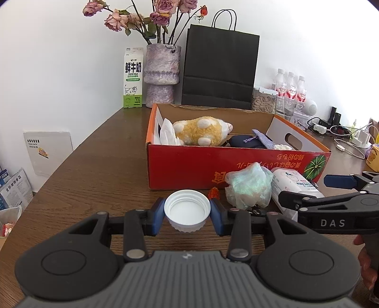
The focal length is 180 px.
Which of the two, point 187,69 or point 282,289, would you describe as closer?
point 282,289

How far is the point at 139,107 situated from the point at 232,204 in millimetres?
540

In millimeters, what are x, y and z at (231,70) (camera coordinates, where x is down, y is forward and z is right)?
(-305, 552, 151)

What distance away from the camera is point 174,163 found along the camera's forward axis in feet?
0.714

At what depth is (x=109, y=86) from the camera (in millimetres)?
667

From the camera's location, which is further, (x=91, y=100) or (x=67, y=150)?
(x=67, y=150)

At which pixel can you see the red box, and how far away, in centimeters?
[190,166], 22.3 centimeters

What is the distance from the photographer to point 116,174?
26.3 cm

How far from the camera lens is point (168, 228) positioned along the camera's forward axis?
0.188 meters

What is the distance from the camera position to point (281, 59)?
1.994 ft

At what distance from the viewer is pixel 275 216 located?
90mm

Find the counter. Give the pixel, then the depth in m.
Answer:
(99, 170), 0.268 m

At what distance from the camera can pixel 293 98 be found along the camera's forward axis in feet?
2.124

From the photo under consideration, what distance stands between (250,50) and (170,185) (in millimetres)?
550

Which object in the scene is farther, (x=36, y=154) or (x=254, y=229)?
(x=36, y=154)

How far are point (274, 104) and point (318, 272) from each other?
2.250 feet

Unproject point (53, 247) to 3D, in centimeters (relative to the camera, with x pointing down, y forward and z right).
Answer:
(3.6, 5.0, -5.5)

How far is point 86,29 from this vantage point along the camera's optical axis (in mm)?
522

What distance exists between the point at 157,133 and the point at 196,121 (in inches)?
3.14
